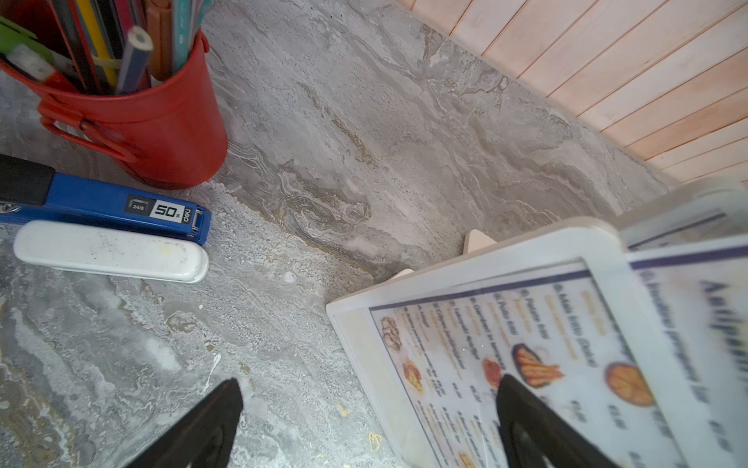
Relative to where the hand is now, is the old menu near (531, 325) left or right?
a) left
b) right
b
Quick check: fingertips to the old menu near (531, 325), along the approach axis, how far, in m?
0.006 metres.
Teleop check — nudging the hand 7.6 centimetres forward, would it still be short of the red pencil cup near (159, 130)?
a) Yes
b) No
a
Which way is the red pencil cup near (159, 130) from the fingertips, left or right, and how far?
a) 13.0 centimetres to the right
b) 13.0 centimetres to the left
b
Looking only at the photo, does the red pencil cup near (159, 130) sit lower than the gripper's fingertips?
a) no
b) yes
a
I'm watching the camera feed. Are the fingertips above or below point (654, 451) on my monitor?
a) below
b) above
b
